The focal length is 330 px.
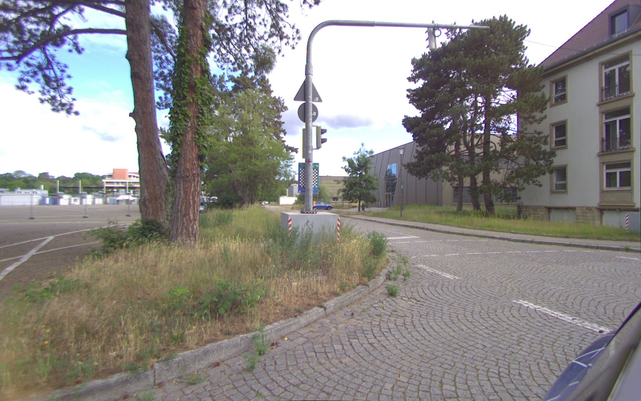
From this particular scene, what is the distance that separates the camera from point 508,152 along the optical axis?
24374 mm

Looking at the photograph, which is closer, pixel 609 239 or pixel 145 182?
pixel 145 182

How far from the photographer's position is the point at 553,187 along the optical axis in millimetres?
27454

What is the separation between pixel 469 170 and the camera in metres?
24.2

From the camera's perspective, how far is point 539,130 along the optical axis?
2632cm

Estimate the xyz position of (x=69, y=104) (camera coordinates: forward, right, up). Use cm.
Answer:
(1212, -900, 326)

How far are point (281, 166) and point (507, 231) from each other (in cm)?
2462

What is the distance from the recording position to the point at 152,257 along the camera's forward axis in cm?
696

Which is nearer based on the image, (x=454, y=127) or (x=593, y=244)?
(x=593, y=244)

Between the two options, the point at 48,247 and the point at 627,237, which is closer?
the point at 48,247

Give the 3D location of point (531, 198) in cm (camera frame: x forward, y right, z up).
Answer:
(2951, 1919, -18)

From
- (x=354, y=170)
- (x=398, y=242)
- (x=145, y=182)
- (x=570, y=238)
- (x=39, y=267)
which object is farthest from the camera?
(x=354, y=170)

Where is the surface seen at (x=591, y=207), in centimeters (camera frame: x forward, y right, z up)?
(2444, 2027, -75)

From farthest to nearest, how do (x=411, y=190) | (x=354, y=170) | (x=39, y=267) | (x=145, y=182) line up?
(x=411, y=190), (x=354, y=170), (x=145, y=182), (x=39, y=267)

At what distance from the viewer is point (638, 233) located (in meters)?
12.9

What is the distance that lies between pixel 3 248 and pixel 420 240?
12569mm

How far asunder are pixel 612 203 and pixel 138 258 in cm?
2916

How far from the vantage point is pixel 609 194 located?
23.2 meters

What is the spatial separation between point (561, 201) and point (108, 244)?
3128 centimetres

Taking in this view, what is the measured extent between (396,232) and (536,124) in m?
22.0

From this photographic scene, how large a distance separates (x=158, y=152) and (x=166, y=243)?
235cm

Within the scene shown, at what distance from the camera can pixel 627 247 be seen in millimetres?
11446

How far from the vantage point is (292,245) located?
287 inches
